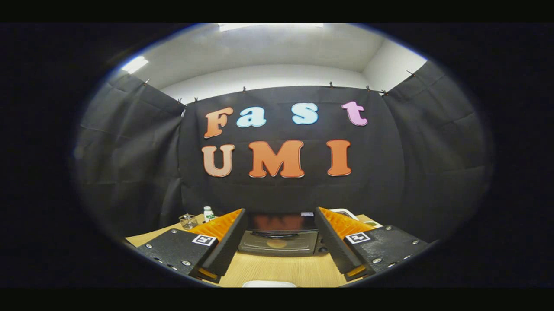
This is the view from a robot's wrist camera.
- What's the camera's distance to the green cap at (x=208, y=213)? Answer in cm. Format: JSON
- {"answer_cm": 57.9}
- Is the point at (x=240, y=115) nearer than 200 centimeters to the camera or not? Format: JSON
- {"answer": true}
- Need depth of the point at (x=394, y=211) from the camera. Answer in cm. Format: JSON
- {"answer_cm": 76.7}
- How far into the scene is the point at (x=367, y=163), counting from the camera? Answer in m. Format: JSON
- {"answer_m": 0.854}
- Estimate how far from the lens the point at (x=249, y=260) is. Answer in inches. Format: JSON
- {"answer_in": 14.2}
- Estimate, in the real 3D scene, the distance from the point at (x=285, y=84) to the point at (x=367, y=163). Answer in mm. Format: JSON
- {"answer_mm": 1380}
